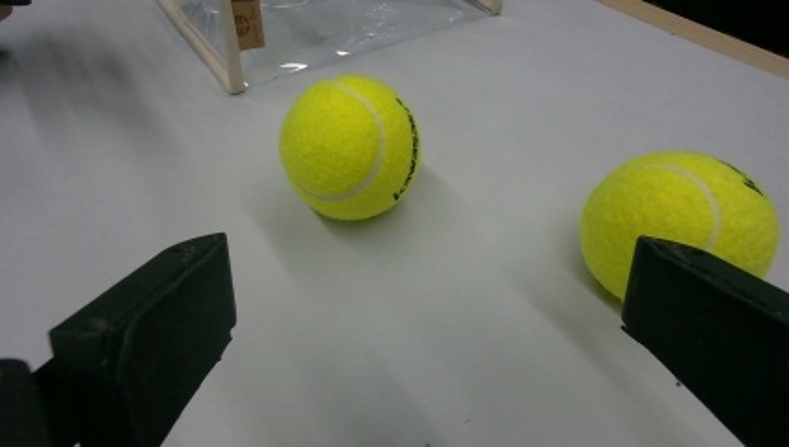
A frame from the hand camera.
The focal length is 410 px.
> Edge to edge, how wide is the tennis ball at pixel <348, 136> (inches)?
About 2.4 in.
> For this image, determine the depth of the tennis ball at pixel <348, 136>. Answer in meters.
About 0.160 m.
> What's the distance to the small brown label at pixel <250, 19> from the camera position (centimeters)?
About 24.9 cm.
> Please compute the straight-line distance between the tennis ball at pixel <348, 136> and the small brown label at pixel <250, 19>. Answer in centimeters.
About 14.6 cm.
